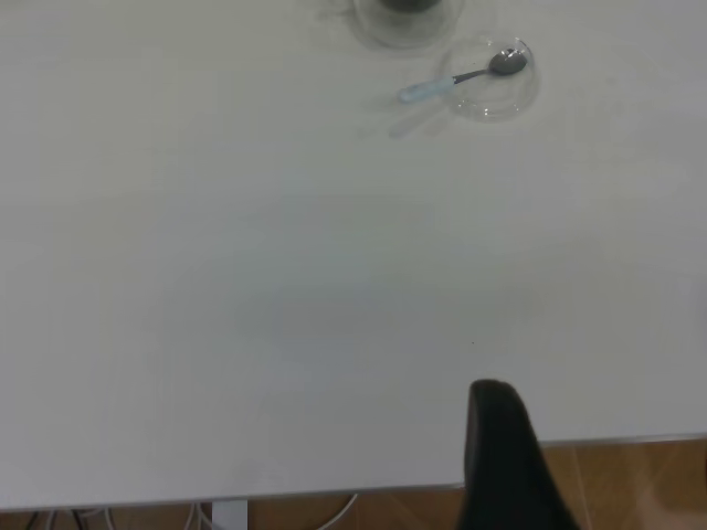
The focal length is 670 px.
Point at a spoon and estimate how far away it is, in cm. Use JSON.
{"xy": [509, 61], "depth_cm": 59.3}
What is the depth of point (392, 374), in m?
0.475
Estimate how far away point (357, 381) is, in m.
0.473
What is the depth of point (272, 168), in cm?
54.8
